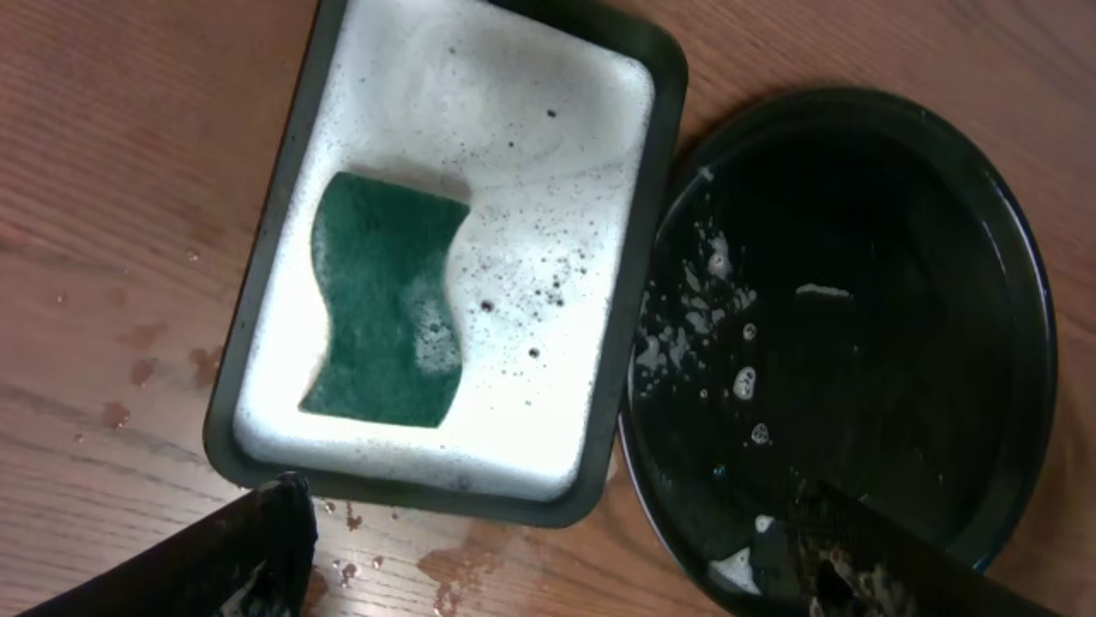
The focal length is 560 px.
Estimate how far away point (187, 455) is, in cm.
26.8
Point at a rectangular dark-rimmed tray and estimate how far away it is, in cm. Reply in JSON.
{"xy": [252, 305], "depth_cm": 26.1}
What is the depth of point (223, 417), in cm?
25.8
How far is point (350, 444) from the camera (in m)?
0.278
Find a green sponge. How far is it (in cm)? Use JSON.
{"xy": [386, 297], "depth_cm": 26.6}
